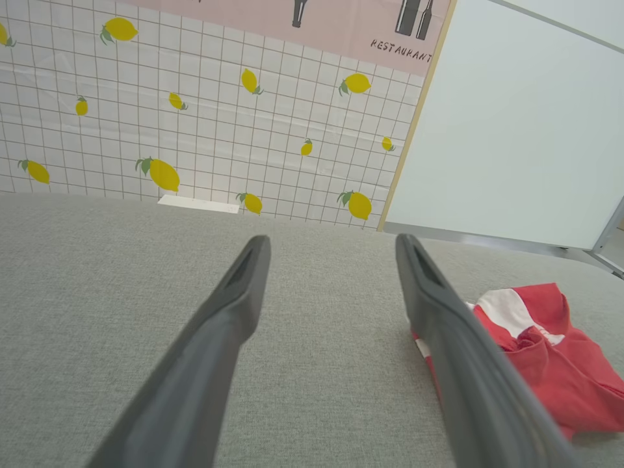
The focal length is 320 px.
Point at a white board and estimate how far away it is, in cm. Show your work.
Location: (550, 109)
Opposite edges: (508, 238), (576, 35)
Apparent size = √((576 − 508)² + (238 − 35)²) = 214 px
Real size ≈ 75.5 cm
Depth = focal length × real size ÷ apparent size = 320 × 75.5 ÷ 214 = 112.9 cm
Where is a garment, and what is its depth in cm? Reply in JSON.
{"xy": [587, 398], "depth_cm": 22.5}
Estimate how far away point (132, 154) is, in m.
0.858
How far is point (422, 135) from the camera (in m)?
1.072
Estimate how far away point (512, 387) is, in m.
0.059
